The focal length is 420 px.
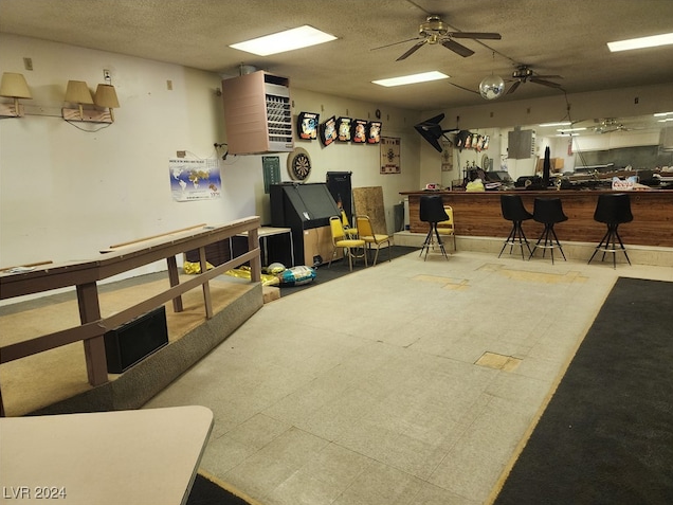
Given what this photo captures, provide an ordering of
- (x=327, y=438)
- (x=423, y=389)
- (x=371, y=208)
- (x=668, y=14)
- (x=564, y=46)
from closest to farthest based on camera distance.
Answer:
1. (x=327, y=438)
2. (x=423, y=389)
3. (x=668, y=14)
4. (x=564, y=46)
5. (x=371, y=208)

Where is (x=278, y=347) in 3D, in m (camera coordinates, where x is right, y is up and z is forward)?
(-0.52, -0.86, 3.79)

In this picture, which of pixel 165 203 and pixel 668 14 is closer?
pixel 668 14

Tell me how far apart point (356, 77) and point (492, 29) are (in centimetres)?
260

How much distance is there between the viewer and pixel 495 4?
3802 mm

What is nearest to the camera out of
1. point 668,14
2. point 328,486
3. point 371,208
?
point 328,486

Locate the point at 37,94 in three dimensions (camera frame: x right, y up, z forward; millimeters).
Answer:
(-3034, 1601, 4260)

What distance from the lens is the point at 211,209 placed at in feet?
20.1

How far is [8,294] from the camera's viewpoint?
6.68 feet

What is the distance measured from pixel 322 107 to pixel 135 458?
25.0 feet

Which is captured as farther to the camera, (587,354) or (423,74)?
(423,74)

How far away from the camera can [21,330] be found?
10.8ft

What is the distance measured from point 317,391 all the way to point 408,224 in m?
6.89

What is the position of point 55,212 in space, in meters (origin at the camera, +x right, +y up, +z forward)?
(-2.98, 0.43, 4.45)

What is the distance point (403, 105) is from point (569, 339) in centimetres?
745

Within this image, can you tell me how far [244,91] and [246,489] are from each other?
16.6 feet

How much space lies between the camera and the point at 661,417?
252 cm

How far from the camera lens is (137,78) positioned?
5.10 m

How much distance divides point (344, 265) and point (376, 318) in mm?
2789

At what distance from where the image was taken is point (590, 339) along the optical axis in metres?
3.71

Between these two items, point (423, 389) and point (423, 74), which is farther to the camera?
point (423, 74)

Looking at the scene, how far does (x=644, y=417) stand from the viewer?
2.53m

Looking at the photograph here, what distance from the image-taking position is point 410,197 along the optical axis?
28.2ft
